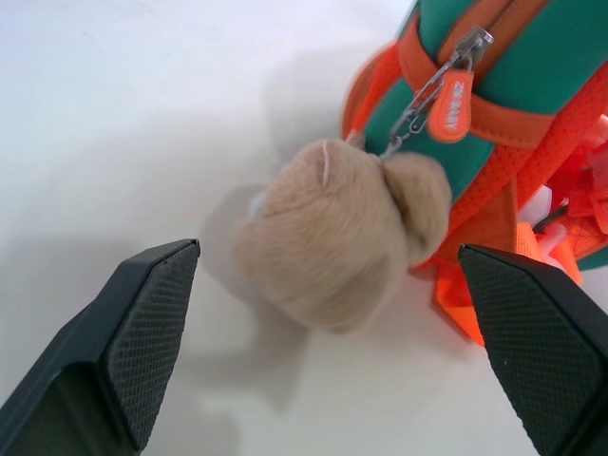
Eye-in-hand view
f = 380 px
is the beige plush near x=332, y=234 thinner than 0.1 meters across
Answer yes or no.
Yes

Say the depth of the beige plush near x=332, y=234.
12.1 centimeters

